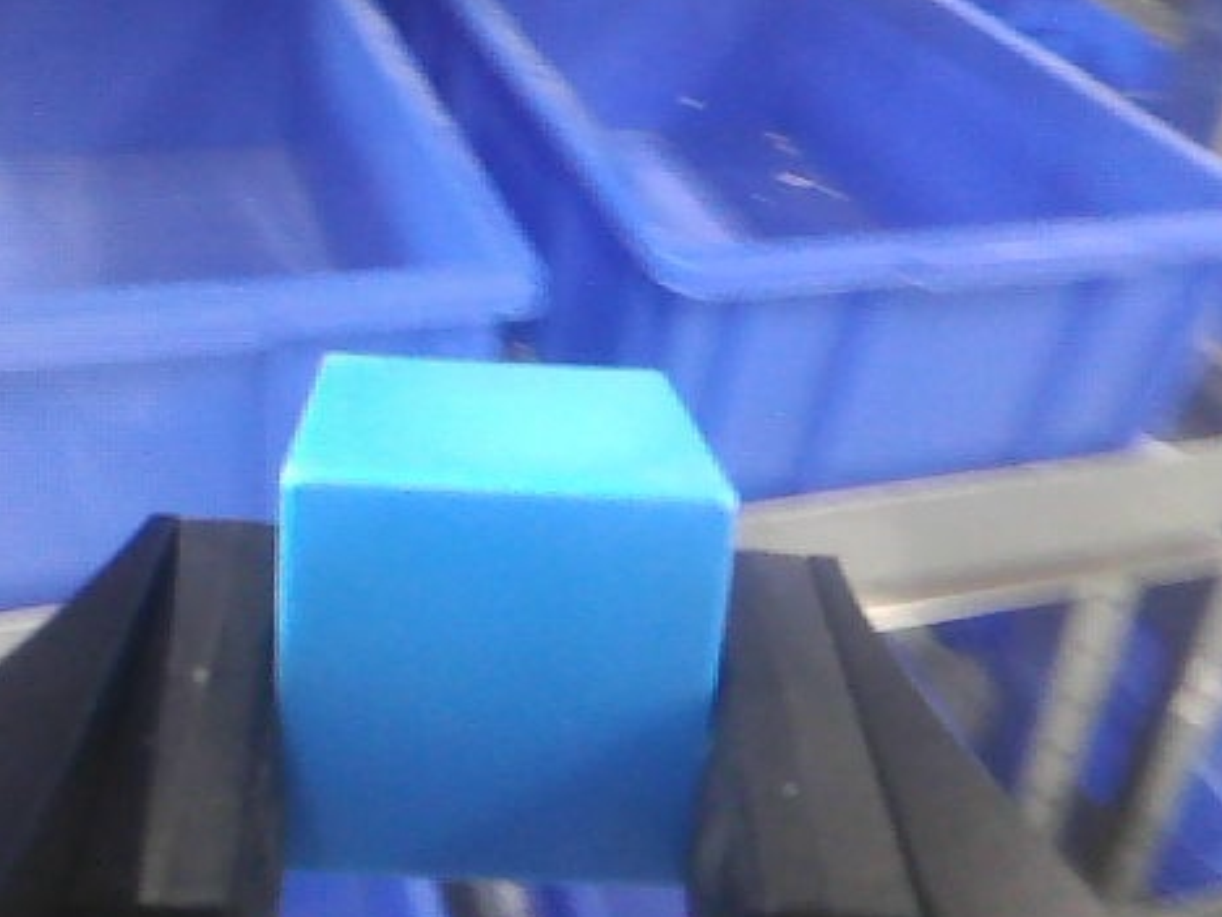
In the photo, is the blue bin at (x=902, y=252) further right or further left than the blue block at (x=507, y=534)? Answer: right
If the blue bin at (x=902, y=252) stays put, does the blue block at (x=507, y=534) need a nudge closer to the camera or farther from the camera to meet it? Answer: farther
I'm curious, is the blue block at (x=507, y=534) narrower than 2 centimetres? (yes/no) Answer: no
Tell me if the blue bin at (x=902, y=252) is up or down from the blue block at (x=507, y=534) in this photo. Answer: up
